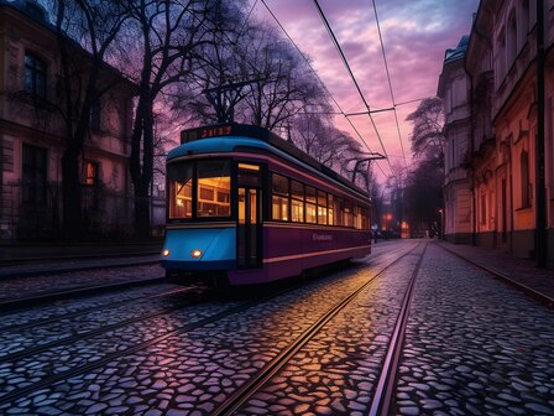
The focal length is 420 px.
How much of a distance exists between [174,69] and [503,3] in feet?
54.1

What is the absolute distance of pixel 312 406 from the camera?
313 centimetres

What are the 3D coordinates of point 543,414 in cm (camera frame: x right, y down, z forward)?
(189, 147, 310)

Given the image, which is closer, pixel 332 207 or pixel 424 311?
pixel 424 311

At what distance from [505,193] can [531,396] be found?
2171 cm

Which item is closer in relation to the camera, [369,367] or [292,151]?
[369,367]

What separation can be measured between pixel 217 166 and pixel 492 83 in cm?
2394

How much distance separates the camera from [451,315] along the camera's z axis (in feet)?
21.7

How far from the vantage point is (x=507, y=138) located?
20580 mm

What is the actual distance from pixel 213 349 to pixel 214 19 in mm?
18749

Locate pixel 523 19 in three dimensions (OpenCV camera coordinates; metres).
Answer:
(10.01, -7.68, 18.11)

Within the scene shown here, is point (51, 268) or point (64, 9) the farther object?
point (64, 9)

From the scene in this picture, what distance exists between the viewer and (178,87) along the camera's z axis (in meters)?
25.4

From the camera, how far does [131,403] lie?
312 cm

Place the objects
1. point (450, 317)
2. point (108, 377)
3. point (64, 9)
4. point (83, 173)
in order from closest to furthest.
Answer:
point (108, 377), point (450, 317), point (64, 9), point (83, 173)

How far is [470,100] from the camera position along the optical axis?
3253 cm

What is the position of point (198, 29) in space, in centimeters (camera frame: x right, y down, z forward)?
(-381, -858, 2027)

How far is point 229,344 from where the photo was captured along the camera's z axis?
4802 millimetres

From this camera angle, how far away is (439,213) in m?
69.9

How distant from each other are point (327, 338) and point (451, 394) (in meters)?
1.87

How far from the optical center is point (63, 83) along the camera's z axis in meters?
20.7

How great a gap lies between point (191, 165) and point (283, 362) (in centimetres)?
508

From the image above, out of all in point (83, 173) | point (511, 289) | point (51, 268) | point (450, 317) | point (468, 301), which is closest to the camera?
point (450, 317)
